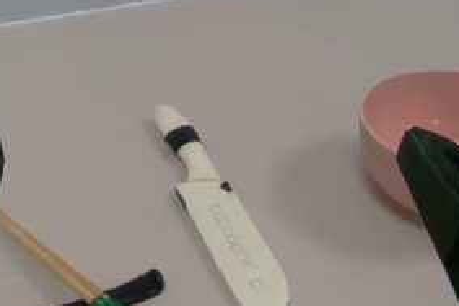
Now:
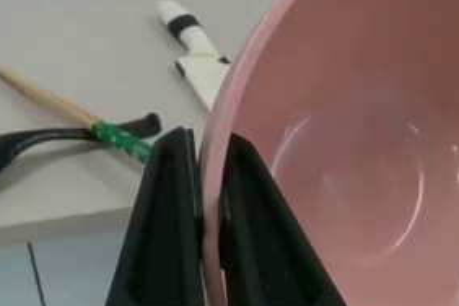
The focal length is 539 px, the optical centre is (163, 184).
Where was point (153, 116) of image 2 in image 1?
[155, 272]
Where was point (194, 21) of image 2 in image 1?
[193, 135]
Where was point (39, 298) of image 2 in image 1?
out of view
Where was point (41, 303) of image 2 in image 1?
out of view
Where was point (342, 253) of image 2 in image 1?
out of view
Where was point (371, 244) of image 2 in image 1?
out of view
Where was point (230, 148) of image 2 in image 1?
on the gripper
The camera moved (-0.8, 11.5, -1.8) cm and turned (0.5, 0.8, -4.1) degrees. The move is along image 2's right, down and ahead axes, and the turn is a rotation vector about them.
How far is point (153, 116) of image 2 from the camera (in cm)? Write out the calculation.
Same point in image 1: (155, 272)
Lens distortion: small
With the camera's turn undone = (155, 272) rotated by (-0.5, -0.8, 4.1) degrees = (141, 276)
Disparity in y = 276 - 116 = 160 px
Pixels from centre = 276 - 184 = 92 px
Depth = (focal length · move down - pixels from centre · move ahead) / disparity = (539 · 11.5 - 92 · (-1.8)) / 160 = (6198.5 - (-165.6)) / 160 = 6364.1 / 160 = 39.8 cm
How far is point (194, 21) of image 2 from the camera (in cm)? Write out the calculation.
Same point in image 1: (193, 135)
Lens distortion: small
With the camera's turn undone = (193, 135) rotated by (-0.5, -0.8, 4.1) degrees = (189, 142)
Disparity in y = 142 - 21 = 121 px
Pixels from centre = 142 - 184 = -42 px
Depth = (focal length · move down - pixels from centre · move ahead) / disparity = (539 · 11.5 - (-42) · (-1.8)) / 121 = (6198.5 - 75.6) / 121 = 6122.9 / 121 = 50.6 cm
